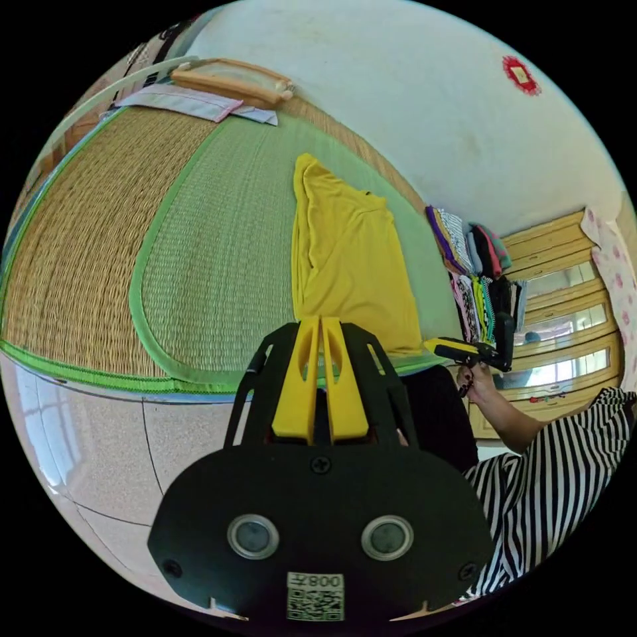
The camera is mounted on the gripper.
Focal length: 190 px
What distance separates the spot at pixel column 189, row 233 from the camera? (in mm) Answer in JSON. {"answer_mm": 197}
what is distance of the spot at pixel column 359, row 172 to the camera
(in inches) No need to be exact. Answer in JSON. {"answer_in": 21}
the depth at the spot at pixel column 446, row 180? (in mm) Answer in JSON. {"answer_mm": 868}
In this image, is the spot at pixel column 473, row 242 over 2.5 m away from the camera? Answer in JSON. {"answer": false}
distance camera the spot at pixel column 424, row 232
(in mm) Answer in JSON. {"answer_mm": 835}
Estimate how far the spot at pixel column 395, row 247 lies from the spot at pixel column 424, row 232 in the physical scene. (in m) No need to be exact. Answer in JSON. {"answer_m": 0.54}
